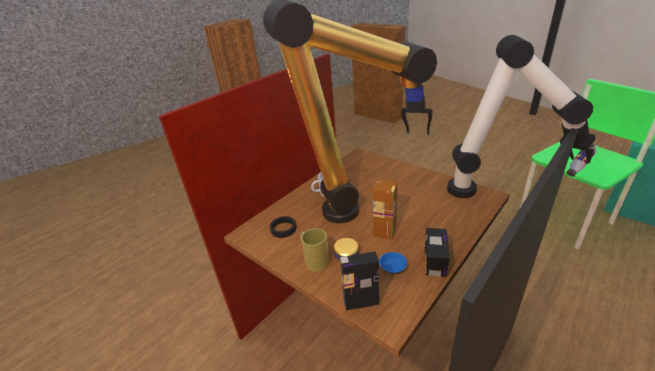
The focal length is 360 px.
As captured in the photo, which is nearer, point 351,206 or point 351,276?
point 351,276

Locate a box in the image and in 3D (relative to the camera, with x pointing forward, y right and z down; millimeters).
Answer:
(360, 280), at (960, 88, 253)

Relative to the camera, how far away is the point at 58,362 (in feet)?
5.957

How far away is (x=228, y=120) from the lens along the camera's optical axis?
136.8 centimetres

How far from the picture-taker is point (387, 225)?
1219 mm

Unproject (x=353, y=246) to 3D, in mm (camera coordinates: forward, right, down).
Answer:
(1187, 85, 200)

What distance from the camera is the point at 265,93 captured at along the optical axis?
57.62 inches

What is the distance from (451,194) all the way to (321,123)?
25.03 inches

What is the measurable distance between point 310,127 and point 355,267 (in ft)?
1.533

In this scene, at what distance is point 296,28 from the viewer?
3.101 ft

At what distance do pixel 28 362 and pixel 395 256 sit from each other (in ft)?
6.486

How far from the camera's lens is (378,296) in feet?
3.307

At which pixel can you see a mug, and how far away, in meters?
(315, 253), 1.109 meters

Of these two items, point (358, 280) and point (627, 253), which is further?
point (627, 253)

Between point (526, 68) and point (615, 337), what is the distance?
1.414 metres

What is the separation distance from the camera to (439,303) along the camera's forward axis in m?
1.924

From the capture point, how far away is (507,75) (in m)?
1.161

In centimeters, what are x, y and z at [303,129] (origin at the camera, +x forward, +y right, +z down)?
(170.4, -11.5, -26.5)

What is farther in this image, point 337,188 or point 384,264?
point 337,188
